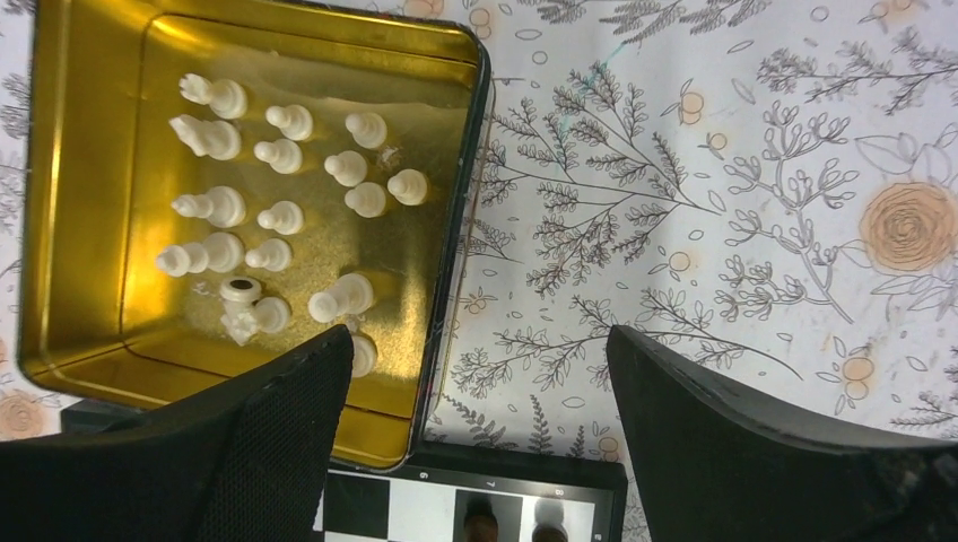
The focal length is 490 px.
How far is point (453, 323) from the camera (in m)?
0.234
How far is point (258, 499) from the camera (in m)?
0.086
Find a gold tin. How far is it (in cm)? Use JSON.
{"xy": [124, 341], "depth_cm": 23.4}
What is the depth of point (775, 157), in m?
0.211
